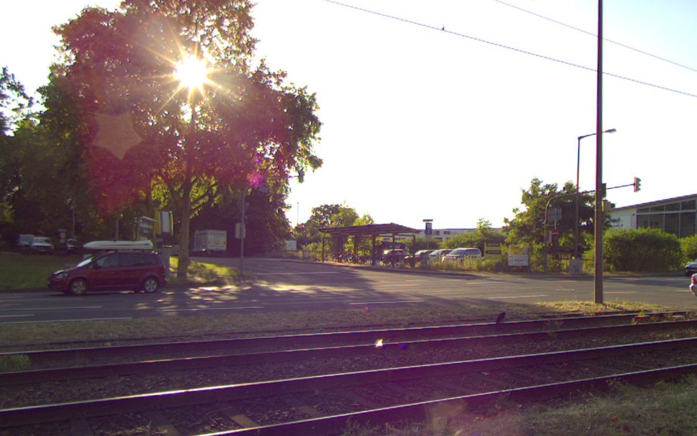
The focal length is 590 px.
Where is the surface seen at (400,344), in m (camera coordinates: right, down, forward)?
(0.83, 1.96, 9.40)

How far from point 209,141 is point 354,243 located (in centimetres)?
2359

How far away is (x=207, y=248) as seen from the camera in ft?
247

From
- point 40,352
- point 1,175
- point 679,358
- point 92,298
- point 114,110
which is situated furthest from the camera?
point 1,175

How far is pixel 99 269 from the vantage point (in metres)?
21.5

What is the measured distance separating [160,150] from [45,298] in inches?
821

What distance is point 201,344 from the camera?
9455 mm

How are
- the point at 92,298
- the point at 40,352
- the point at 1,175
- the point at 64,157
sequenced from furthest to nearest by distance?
the point at 1,175, the point at 64,157, the point at 92,298, the point at 40,352

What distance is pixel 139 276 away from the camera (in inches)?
884

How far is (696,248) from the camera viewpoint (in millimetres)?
58540

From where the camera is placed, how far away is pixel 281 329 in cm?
1082

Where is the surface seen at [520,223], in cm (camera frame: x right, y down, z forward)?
(1386, 41, 4806)

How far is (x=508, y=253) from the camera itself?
44596mm

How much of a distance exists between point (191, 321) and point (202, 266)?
83.5ft

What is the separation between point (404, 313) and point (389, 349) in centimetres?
390

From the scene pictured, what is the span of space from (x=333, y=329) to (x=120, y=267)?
554 inches

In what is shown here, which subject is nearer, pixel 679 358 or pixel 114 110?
pixel 679 358

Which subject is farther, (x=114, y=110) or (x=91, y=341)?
(x=114, y=110)

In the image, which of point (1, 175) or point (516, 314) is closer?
point (516, 314)

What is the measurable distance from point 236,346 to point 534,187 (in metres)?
43.6

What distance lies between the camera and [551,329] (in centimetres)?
1139

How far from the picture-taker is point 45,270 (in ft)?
89.6

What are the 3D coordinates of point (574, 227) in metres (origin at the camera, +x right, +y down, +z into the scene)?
(17.71, 0.78, 46.92)
